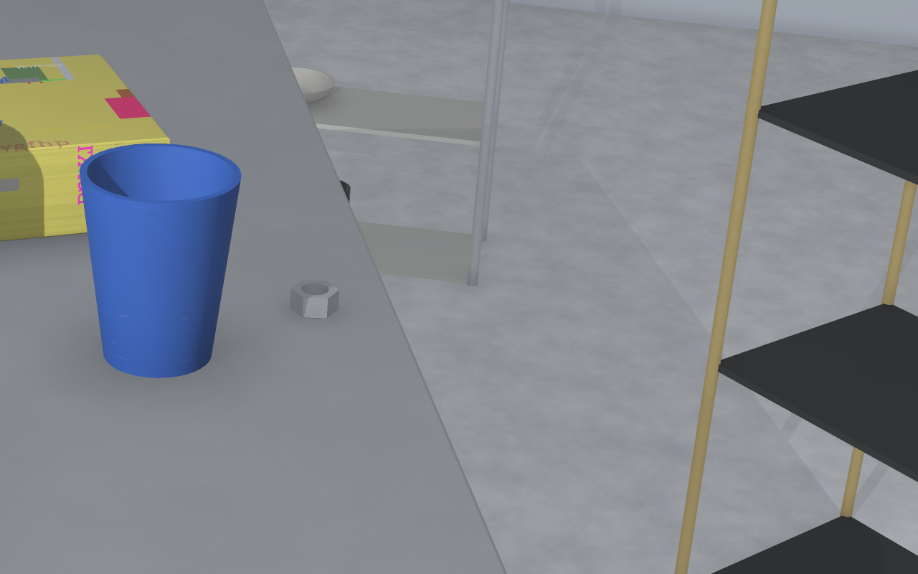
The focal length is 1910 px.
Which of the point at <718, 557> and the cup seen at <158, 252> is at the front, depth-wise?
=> cup seen at <158, 252>
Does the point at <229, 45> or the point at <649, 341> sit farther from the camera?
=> point at <649, 341>
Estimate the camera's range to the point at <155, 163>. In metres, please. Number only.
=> 0.819
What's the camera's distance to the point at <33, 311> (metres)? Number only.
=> 0.851
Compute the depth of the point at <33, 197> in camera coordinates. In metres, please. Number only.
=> 0.908
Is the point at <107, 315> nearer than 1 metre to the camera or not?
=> yes
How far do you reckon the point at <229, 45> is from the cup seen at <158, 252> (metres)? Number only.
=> 0.462
